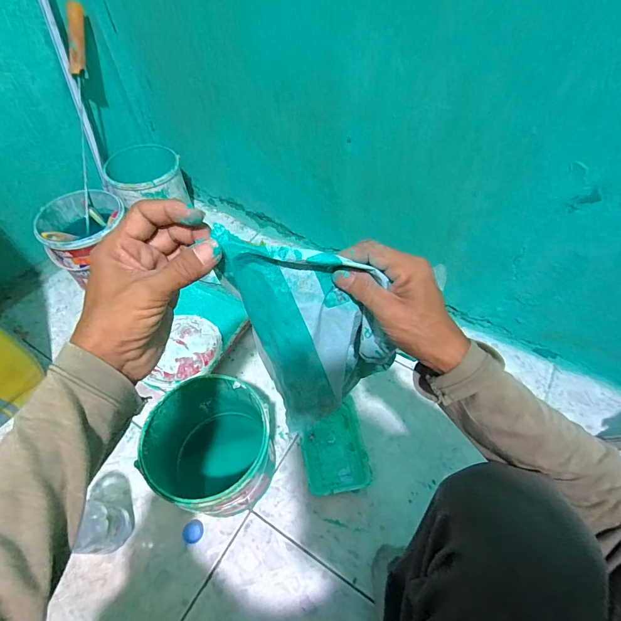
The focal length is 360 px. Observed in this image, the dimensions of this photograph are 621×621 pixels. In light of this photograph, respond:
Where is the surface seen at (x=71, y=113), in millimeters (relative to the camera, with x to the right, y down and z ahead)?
(-550, -452, 819)

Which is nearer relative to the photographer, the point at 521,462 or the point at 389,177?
the point at 521,462

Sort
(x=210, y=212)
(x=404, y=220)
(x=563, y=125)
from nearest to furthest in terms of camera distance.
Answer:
(x=563, y=125), (x=404, y=220), (x=210, y=212)

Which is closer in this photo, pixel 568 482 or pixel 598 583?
pixel 598 583

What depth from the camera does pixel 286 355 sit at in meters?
0.34

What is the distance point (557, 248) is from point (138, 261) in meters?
0.67

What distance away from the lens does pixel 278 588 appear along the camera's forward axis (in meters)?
0.56

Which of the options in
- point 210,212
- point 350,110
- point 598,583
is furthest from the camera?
point 210,212

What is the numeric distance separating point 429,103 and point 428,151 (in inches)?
3.05

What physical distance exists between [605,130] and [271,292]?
52.1cm

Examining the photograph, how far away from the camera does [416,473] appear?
2.178 feet

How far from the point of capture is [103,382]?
23.6 centimetres

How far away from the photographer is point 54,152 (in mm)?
834

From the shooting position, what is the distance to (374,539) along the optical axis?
1.961ft

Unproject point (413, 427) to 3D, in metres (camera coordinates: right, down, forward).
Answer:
(0.205, 0.232, 0.707)

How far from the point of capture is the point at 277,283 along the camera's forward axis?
292mm

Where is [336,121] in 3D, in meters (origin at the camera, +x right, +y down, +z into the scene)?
(0.050, -0.361, 0.681)

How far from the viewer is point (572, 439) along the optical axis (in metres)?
0.29

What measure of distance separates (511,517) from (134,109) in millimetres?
1136

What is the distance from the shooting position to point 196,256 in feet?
0.84

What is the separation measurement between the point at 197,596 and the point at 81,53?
1067 millimetres

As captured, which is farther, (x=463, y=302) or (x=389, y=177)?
(x=463, y=302)

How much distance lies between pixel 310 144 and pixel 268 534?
2.450 ft
